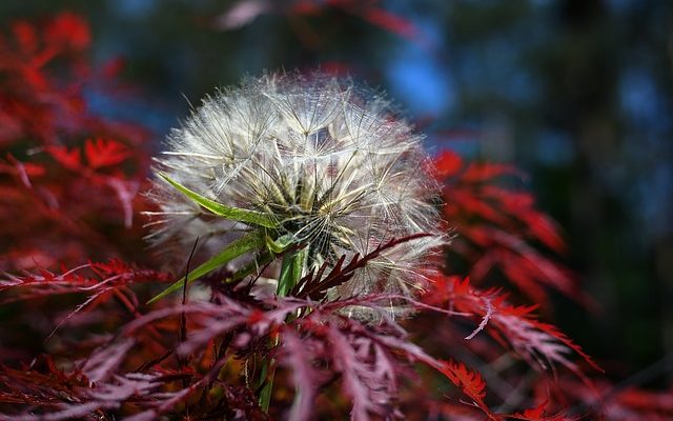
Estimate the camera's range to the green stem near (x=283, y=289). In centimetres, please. That's 25.4 centimeters.
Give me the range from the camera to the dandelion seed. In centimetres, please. Somewhere near 26.8 centimeters.
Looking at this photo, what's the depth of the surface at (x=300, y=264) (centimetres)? Its depth is about 25.8 centimeters.
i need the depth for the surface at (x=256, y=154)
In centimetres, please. Maybe 26.8 centimeters.
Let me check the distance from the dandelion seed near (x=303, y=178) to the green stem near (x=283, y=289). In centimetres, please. approx 3.3 centimeters
